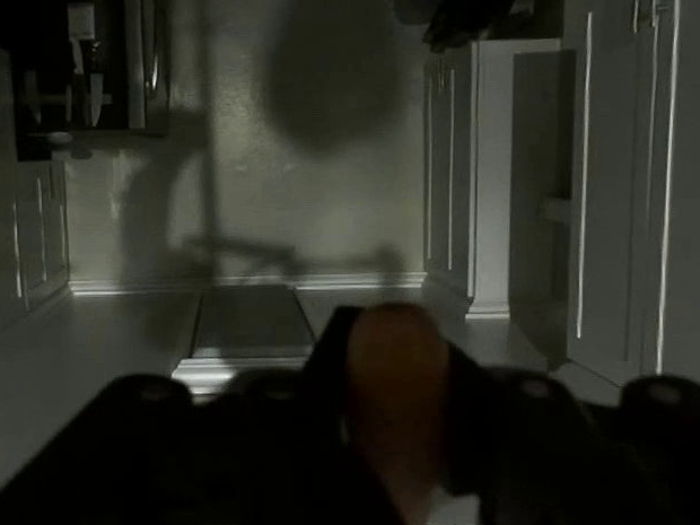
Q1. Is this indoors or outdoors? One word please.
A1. Indoors

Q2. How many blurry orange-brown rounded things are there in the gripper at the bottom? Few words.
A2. Just one

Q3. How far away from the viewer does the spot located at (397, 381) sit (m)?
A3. 0.13

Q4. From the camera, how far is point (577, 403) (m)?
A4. 0.13

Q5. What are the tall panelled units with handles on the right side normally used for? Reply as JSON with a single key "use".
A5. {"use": "storage"}

